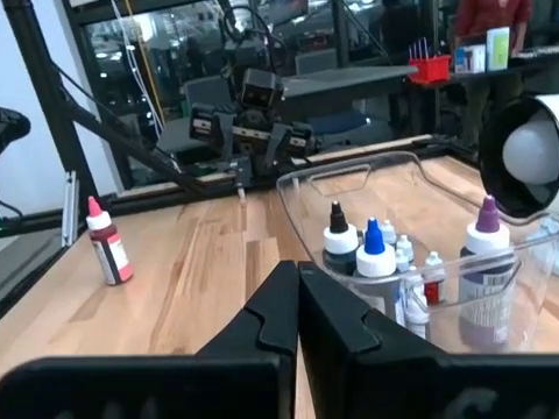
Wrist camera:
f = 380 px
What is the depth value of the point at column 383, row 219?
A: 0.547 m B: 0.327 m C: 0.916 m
A
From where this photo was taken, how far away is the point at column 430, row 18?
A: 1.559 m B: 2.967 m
B
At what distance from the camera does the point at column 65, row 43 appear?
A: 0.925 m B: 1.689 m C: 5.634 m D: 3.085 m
D
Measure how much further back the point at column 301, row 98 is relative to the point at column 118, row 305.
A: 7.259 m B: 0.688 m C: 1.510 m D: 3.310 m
B
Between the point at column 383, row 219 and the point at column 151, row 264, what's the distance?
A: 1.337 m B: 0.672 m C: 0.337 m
C
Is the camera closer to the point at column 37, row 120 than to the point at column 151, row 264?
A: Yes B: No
B
